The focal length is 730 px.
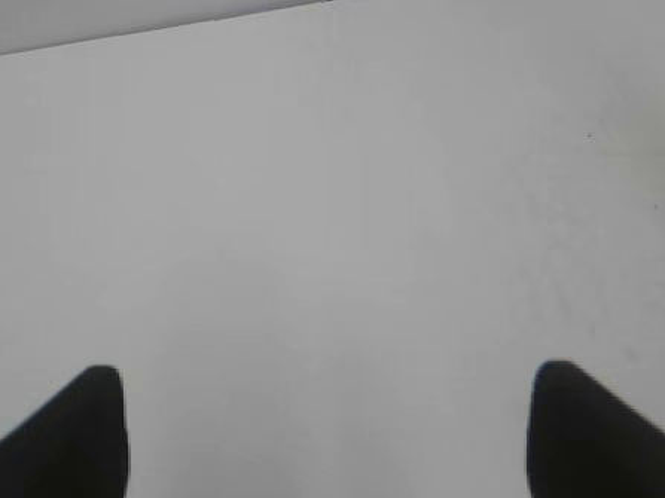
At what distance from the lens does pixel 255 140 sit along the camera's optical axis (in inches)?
19.63

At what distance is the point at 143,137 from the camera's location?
510mm

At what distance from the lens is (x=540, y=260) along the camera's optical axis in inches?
15.95

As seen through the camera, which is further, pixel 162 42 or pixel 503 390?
pixel 162 42

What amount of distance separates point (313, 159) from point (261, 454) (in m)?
0.208

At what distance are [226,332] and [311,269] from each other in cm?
6.0

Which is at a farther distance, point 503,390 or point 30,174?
point 30,174

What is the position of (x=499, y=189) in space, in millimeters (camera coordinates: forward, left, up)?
(447, -102, 36)

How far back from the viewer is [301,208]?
44.9cm

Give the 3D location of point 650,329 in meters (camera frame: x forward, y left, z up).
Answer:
(0.371, -0.157, -0.039)

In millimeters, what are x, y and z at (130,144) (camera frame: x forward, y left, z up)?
(504, 142, 73)

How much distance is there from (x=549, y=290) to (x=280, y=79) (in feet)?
0.873

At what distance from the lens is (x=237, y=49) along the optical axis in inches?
22.92

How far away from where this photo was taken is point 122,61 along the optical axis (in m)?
0.581

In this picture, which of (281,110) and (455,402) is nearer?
(455,402)

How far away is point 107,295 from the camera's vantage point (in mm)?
412

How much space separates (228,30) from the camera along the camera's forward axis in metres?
0.604

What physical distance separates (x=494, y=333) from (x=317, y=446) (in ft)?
0.349

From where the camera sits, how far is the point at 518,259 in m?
0.407

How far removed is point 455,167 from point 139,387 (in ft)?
0.765
